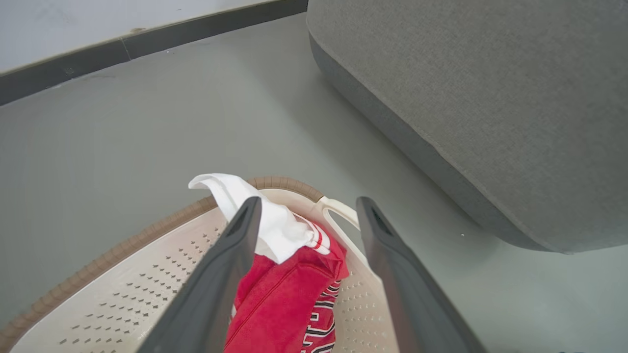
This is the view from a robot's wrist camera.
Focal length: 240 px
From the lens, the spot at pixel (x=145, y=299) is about 0.27 metres away.
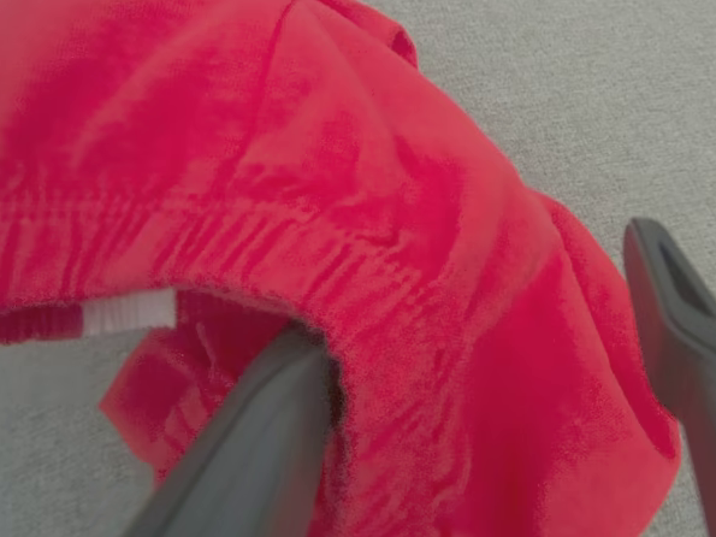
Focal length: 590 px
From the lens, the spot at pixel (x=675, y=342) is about 0.08 metres away.
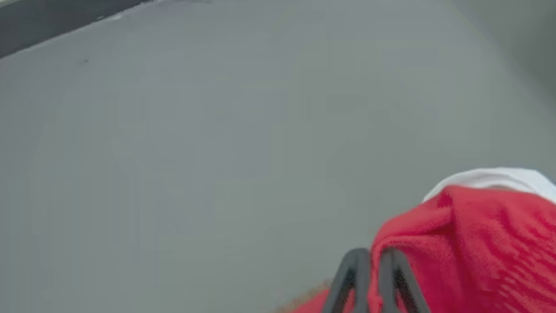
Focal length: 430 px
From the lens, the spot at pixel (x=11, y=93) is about 0.54 metres away.
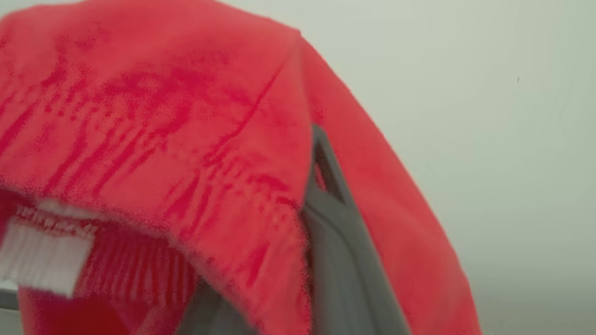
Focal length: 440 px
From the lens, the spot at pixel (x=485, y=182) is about 0.79 metres away.
